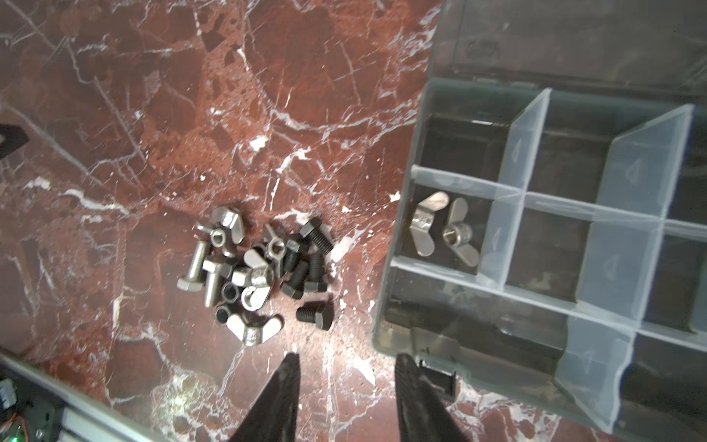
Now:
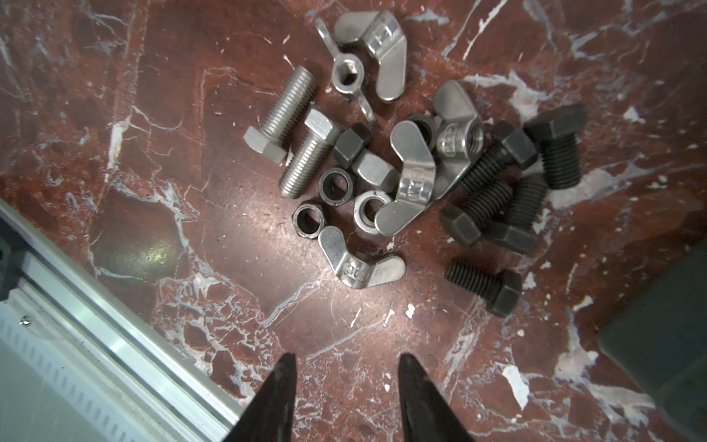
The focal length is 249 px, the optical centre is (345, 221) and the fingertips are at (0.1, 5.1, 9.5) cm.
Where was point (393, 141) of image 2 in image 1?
[246, 261]
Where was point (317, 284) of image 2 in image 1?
[242, 352]
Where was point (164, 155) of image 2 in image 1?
[143, 307]
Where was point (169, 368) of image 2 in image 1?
out of view
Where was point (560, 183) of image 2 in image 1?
[326, 252]
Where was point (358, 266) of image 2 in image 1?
[253, 331]
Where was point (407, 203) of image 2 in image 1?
[260, 288]
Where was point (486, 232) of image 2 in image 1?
[301, 288]
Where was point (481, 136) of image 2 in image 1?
[283, 244]
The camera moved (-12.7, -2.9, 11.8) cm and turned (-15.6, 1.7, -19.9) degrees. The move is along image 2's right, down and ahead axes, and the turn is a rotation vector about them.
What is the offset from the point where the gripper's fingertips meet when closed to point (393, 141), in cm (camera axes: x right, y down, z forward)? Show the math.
Same point in image 1: (246, 261)
Lens distortion: small
Without the rotation = (246, 261) rotated by (15.6, -1.7, 19.9) degrees = (240, 156)
Disparity in x = 240 - 393 = -153 px
Pixels from centre = 240 - 345 = -105 px
Depth = (focal length · move right - pixels from centre · move ahead) / disparity = (249 · (-12.7) - (-105) · 11.8) / (-153) = (-3162.3 - (-1239)) / (-153) = -1923.3 / (-153) = 12.6 cm
Right of the camera ≈ 2.4 cm
Down from the camera ≈ -3.8 cm
Offset = (right, down, depth) - fingertips = (2.4, -3.8, 12.6) - (0.1, 5.1, 9.5) = (2.3, -8.9, 3.1) cm
Would closing now pinch that exact spot? no
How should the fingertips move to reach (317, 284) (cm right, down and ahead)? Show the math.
Same point in image 1: (242, 352)
Lens distortion: small
Without the rotation = (242, 352) rotated by (15.6, -1.7, 19.9) degrees = (217, 237)
Disparity in x = 217 - 317 = -100 px
Pixels from centre = 217 - 345 = -128 px
Depth = (focal length · move right - pixels from centre · move ahead) / disparity = (249 · (-12.7) - (-128) · 11.8) / (-100) = (-3162.3 - (-1510.4)) / (-100) = -1651.9 / (-100) = 16.5 cm
Right of the camera ≈ -1.9 cm
Down from the camera ≈ 3.8 cm
Offset = (right, down, depth) - fingertips = (-1.9, 3.8, 16.5) - (0.1, 5.1, 9.5) = (-2.0, -1.3, 7.0) cm
Would closing now pinch that exact spot? no
